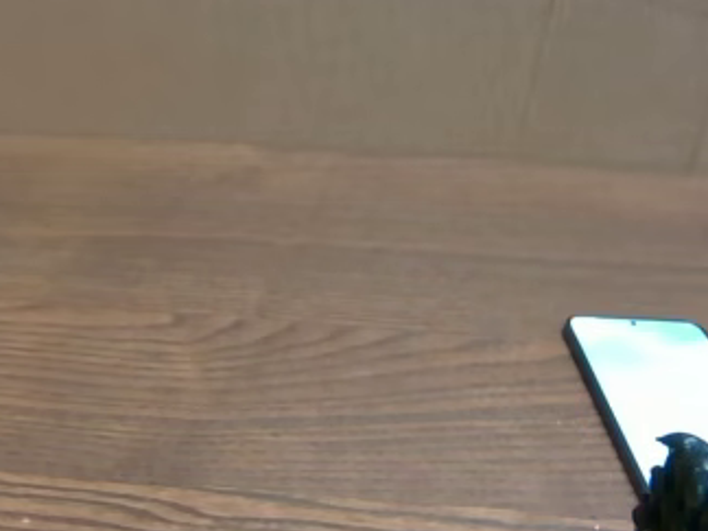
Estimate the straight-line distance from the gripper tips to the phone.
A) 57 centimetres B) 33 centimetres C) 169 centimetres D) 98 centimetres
B
